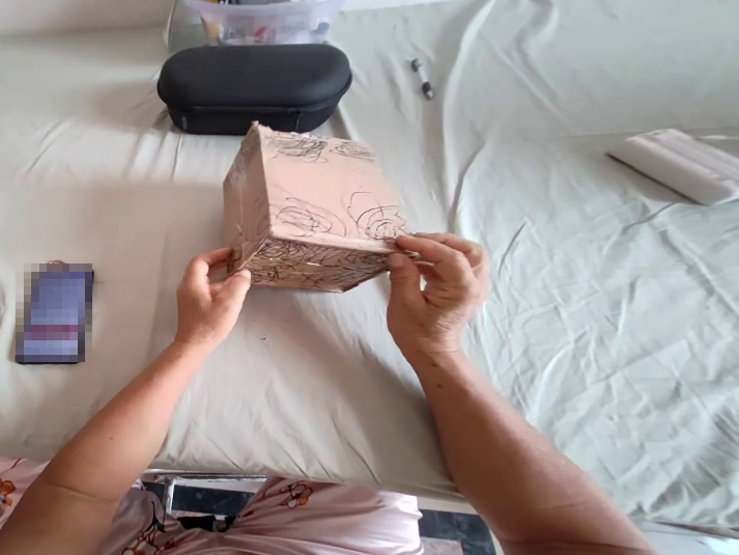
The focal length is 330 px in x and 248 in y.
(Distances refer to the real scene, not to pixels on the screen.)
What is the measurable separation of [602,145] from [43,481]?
87.9 centimetres

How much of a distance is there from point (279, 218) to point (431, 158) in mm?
399

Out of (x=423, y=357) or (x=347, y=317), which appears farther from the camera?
(x=347, y=317)

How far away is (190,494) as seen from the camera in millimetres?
603

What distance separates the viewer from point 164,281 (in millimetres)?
357

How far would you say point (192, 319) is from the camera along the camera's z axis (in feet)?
0.902

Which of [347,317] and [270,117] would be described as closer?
[347,317]

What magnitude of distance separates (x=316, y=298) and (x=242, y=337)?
0.358ft

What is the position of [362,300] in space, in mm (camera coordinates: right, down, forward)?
(-7, 35, 438)

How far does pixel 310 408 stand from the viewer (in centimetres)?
34.1

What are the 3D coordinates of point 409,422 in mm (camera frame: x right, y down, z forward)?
(37, 185, 367)

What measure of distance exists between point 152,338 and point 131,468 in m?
0.169

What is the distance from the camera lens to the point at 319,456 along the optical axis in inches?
12.56

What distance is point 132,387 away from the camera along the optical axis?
0.234 metres

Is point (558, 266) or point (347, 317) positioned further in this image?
point (558, 266)

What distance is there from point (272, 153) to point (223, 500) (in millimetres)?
866

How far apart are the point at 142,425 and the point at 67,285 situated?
244mm

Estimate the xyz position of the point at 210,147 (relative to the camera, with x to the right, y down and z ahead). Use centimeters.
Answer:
(-23.9, -29.6, 52.7)

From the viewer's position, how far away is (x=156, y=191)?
43.8cm

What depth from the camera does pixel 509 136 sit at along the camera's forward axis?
26.83 inches

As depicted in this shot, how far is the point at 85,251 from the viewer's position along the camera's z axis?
1.110ft
